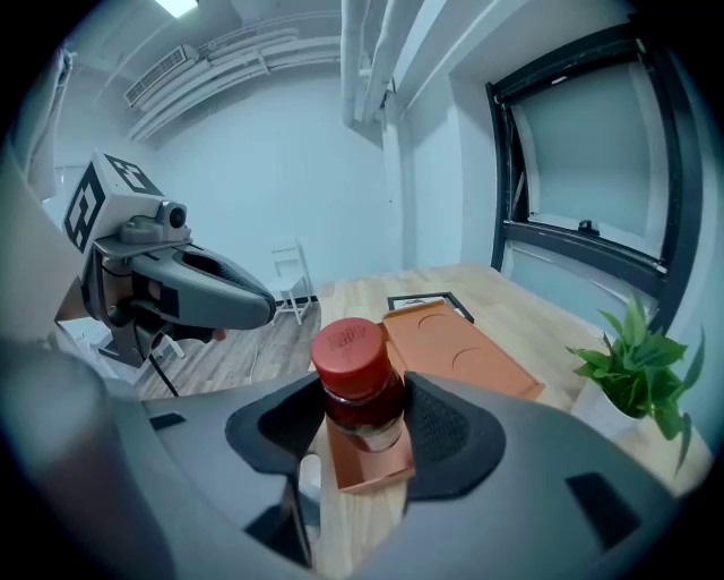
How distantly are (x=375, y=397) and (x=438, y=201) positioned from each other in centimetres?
127.4

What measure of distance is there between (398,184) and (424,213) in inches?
13.12

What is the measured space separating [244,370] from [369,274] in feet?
5.38

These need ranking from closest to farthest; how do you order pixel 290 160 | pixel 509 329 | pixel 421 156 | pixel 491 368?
pixel 491 368 → pixel 509 329 → pixel 421 156 → pixel 290 160

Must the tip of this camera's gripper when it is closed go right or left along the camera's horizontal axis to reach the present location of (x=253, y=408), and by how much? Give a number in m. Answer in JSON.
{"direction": "left", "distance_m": 0.036}

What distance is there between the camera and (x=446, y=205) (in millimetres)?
960

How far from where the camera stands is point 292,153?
1.44 metres

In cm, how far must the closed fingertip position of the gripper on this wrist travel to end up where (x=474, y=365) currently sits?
18.9

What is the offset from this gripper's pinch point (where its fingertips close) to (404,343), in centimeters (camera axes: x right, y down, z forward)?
(7.1, 3.5, 15.5)

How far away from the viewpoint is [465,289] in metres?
0.54

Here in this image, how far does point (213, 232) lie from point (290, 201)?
1.09 meters

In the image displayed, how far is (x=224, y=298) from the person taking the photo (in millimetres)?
88

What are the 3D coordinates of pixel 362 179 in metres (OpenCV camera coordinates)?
(-0.019, -1.153, 1.634)

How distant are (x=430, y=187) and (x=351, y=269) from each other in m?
1.24

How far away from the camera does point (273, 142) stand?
1.35m

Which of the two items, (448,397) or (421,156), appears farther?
(421,156)

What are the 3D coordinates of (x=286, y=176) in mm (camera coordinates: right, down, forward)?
(-820, -1189, 1532)

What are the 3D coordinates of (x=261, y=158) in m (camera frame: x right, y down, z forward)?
(-1.095, -1.396, 1.406)

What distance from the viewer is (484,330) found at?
1.139ft

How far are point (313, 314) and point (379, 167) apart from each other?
5.851 feet

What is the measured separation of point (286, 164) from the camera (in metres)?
1.48

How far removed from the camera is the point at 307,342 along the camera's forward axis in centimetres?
149.8

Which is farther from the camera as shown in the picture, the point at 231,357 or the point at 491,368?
the point at 231,357

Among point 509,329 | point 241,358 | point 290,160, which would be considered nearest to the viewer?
point 509,329

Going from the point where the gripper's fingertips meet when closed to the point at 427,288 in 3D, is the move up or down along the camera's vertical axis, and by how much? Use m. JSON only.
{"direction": "up", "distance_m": 0.054}

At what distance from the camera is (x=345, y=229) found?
6.034 ft

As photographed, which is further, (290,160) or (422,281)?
(290,160)
